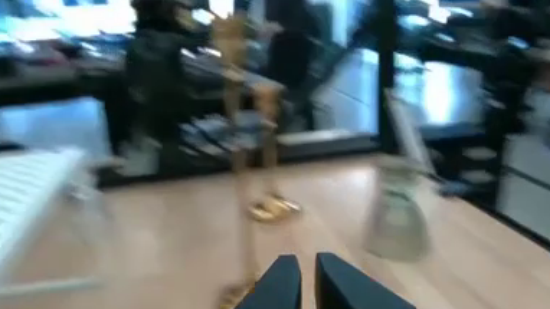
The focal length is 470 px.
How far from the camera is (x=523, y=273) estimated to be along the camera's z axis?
0.42m

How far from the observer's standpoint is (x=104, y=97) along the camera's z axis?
1038 millimetres

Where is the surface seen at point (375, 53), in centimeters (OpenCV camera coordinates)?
(15.9, -16.0, 76.7)

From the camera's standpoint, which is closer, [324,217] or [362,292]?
[362,292]

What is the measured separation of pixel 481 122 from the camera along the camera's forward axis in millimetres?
864

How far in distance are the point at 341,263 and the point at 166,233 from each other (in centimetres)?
48.1

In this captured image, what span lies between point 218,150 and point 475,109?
1.622 ft

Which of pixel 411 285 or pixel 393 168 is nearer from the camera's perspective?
pixel 411 285

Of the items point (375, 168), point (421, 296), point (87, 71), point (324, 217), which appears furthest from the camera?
point (87, 71)

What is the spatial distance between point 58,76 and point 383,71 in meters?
0.69

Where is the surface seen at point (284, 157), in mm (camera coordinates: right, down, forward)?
(14, 6, 769)

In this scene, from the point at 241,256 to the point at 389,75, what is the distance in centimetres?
42.6

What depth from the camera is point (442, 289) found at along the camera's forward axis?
0.41 m

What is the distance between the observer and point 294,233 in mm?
533

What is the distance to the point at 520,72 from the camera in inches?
32.02

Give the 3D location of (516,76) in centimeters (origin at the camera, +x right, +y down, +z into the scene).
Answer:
(41.1, -13.2, 81.9)

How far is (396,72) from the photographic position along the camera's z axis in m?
0.77

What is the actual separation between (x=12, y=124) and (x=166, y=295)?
88.9 centimetres

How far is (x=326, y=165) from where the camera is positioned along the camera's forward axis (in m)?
0.76

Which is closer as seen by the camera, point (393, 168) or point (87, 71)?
point (393, 168)

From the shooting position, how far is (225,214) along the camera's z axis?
1.945 ft

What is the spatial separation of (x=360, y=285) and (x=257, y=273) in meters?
0.38

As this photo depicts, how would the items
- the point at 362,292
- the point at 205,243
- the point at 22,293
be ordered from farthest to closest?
the point at 205,243 > the point at 22,293 > the point at 362,292
